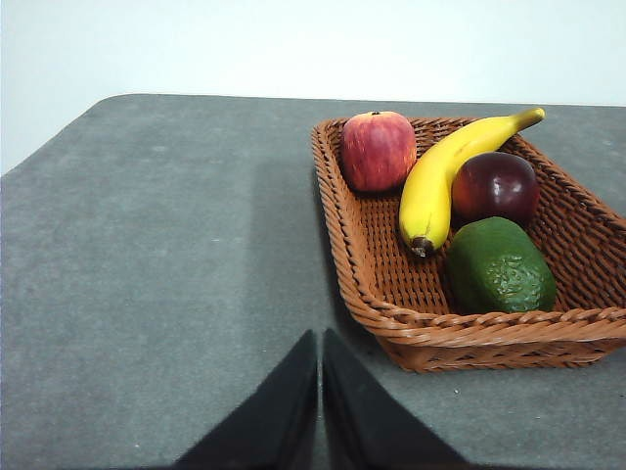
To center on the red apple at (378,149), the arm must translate right.
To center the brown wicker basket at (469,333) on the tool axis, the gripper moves 0.068m right and 0.044m down.
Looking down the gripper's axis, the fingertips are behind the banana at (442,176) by 0.249m.
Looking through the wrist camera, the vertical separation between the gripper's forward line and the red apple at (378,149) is 0.008m up.
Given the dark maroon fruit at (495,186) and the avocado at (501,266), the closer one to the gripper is the avocado.
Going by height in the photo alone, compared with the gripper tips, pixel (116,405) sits lower.
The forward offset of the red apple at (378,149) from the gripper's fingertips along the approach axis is 0.269m.
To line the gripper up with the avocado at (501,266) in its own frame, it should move 0.101m right and 0.033m down.
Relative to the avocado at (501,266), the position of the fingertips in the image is lower.
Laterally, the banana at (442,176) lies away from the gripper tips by 0.098m right.
